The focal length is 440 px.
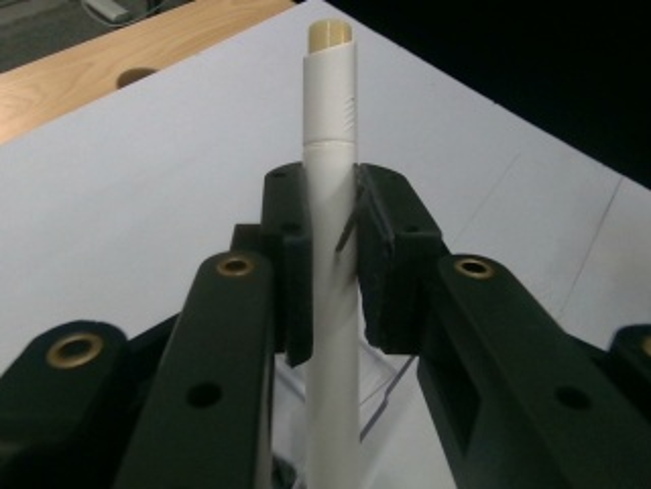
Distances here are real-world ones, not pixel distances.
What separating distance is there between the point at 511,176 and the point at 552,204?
0.143ft

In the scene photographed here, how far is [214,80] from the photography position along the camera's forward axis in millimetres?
407

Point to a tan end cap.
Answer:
(330,35)

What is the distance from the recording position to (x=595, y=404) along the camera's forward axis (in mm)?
55

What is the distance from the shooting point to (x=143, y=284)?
0.275 m

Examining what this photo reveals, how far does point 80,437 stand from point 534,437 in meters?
0.053

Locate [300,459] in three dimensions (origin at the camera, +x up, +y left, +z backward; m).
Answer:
(-0.117, 0.014, -0.239)

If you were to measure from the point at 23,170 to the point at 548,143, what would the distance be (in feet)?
1.562

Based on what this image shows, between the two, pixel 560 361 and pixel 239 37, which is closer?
pixel 560 361

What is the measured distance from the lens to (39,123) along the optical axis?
0.352 meters

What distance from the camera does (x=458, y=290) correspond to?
74mm

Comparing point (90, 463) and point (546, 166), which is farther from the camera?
point (546, 166)

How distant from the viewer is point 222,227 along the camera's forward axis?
0.315 metres

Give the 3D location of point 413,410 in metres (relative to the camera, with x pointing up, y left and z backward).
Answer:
(-0.100, -0.053, -0.269)

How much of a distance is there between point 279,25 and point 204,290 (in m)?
0.485

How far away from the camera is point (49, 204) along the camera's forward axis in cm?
29.2

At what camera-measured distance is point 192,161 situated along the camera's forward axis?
0.343m

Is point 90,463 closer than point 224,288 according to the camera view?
Yes
